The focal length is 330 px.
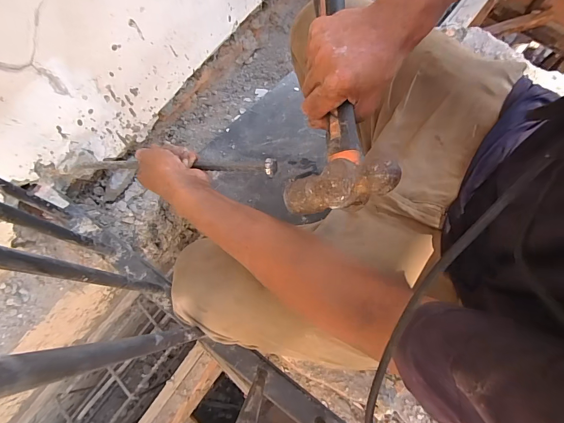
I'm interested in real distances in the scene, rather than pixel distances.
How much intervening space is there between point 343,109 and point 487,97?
226mm

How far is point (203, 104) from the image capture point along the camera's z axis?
858mm

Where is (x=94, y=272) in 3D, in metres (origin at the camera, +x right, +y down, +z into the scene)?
(-0.182, 0.059, 0.314)

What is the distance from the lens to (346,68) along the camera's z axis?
29.4 cm

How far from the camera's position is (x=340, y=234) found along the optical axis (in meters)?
0.411

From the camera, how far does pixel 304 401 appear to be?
18.03 inches

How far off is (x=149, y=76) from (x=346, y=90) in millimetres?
445

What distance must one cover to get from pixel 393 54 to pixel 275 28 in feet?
2.298

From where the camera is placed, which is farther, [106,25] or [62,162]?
[62,162]

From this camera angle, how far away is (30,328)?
0.572 m

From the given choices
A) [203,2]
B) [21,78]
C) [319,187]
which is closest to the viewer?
[319,187]

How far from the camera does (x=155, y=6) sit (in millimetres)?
524

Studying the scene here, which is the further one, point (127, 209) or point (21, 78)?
point (127, 209)

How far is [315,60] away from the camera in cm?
31.1

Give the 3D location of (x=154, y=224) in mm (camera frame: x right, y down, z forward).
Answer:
(-295, 31, 753)

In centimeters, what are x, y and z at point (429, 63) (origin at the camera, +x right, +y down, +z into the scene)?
(19.3, -19.2, 43.4)

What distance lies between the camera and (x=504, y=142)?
40.8cm

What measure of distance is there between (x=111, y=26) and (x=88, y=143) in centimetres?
19.3

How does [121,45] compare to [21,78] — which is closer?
[21,78]

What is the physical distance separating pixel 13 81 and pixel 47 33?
0.075 m

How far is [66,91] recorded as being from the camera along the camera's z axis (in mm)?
480

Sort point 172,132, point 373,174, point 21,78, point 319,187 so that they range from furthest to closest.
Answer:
point 172,132 > point 21,78 > point 319,187 > point 373,174

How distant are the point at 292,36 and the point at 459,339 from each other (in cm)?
47.3
